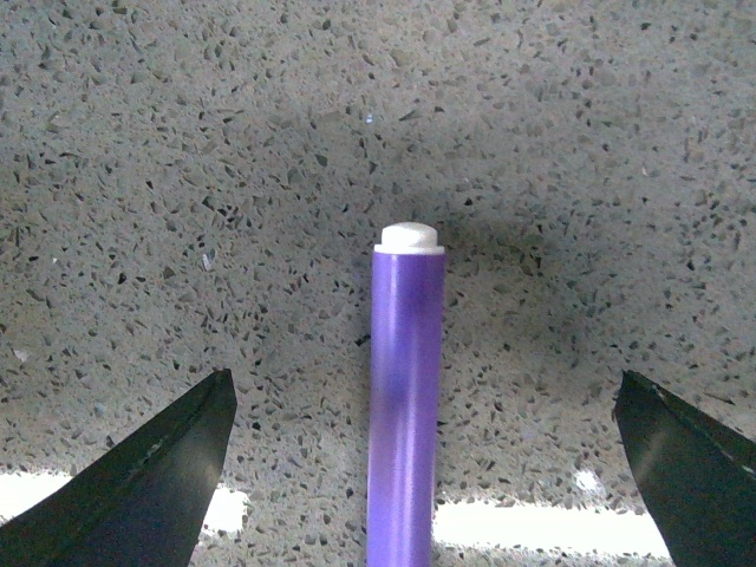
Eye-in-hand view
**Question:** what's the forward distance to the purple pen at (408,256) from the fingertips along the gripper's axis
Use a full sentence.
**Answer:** For the fingertips to be even with the purple pen at (408,256), the arm must advance 0.4 in.

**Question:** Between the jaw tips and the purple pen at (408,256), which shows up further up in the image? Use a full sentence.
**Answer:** In the image, the purple pen at (408,256) appears further up.

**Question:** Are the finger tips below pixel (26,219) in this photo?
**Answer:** Yes.

